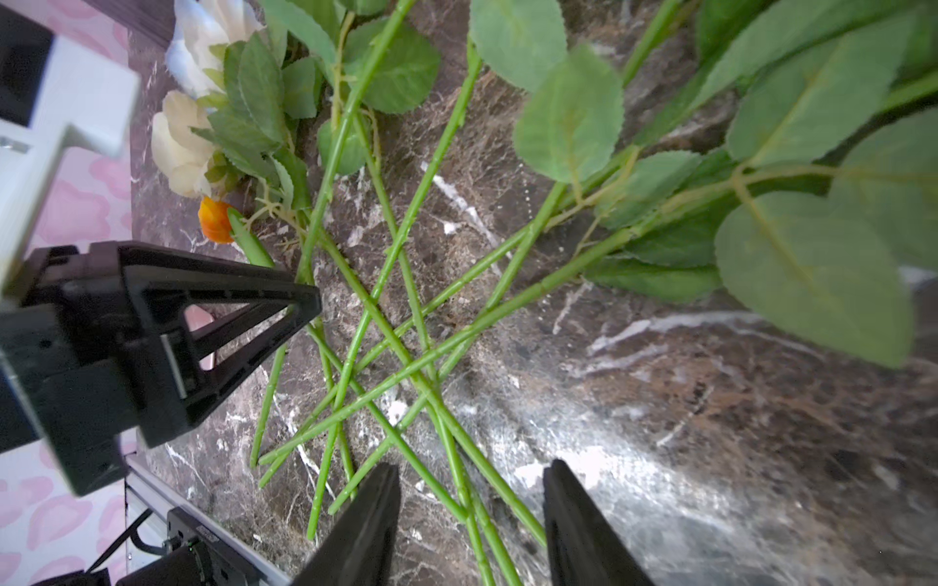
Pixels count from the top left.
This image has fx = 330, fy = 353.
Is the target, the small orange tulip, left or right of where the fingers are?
left

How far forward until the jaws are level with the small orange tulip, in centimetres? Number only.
21.9

